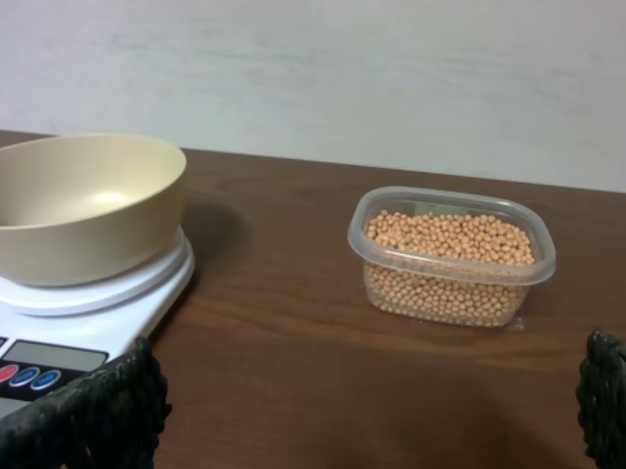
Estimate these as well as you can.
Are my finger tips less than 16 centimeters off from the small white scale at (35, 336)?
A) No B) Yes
A)
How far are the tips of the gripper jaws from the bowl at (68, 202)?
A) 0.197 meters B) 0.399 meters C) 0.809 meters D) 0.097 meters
B)
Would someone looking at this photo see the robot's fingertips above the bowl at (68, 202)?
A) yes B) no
B)
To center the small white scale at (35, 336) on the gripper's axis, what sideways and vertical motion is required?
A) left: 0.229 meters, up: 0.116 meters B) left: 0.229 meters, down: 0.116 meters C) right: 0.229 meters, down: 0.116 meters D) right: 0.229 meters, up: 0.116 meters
B)
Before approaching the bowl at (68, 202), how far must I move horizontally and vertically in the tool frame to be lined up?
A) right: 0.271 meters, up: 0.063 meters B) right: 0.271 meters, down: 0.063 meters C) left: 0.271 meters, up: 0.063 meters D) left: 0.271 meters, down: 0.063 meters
D)
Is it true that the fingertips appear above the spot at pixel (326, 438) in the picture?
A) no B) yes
B)
